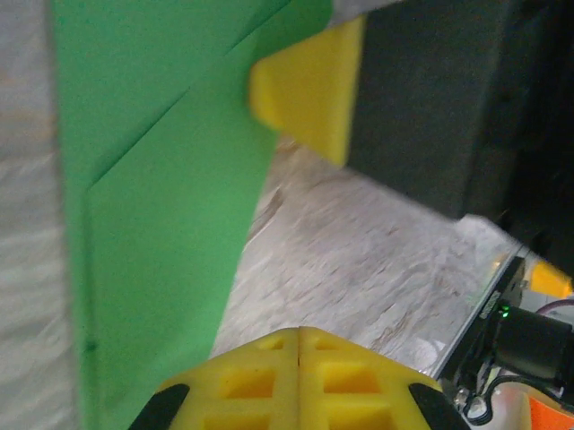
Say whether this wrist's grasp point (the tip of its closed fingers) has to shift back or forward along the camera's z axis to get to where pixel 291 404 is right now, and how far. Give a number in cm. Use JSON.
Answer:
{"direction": "back", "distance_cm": 3.5}

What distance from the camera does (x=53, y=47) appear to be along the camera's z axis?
7.4cm

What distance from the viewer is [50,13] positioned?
0.073 metres

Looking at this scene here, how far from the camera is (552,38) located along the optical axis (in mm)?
84

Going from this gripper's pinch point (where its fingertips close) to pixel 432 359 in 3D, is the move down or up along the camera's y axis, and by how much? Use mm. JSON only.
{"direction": "down", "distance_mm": 78}

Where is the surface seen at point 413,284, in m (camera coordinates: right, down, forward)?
(0.077, 0.044, 0.222)

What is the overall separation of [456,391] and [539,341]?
0.293 feet

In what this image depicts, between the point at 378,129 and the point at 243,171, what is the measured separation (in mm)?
48

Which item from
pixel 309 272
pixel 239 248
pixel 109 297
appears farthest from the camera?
pixel 309 272

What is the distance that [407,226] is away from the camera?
203 millimetres

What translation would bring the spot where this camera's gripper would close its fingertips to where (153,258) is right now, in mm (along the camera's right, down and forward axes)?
(-40, -23, 6)

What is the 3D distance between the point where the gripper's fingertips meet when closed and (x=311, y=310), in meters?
0.062

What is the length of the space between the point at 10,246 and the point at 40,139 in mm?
24

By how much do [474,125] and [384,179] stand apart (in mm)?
24

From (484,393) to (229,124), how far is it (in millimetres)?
342

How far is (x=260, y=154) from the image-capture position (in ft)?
0.389

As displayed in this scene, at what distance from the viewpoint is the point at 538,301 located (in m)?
0.472

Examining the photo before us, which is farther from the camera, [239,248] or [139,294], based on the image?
[239,248]

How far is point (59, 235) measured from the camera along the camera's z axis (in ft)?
0.267

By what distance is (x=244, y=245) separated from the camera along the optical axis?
121 mm

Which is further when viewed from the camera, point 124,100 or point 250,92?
point 250,92

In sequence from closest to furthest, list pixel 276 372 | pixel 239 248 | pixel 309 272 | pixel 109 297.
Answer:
pixel 276 372 → pixel 109 297 → pixel 239 248 → pixel 309 272

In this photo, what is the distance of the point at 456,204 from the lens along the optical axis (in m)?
0.089

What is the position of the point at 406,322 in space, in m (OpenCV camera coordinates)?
(0.074, 0.069, 0.226)

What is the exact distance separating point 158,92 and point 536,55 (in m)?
0.095

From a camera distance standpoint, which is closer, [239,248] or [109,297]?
[109,297]

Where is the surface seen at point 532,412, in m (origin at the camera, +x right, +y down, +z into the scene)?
(0.422, 0.346, 0.610)
